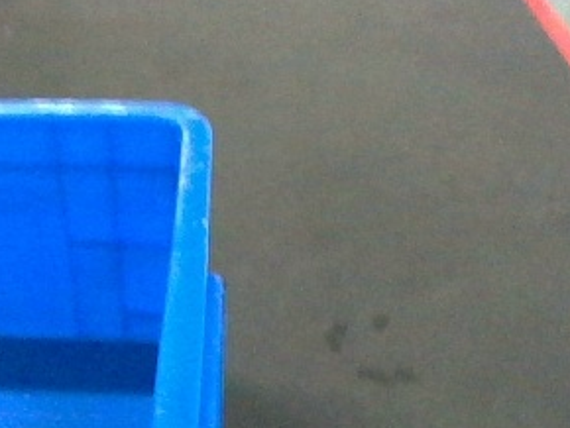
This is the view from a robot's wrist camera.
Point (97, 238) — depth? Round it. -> 42cm.
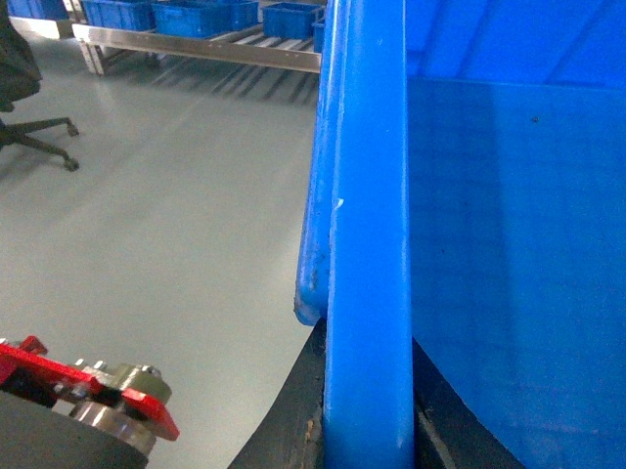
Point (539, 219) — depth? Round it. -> 26cm.
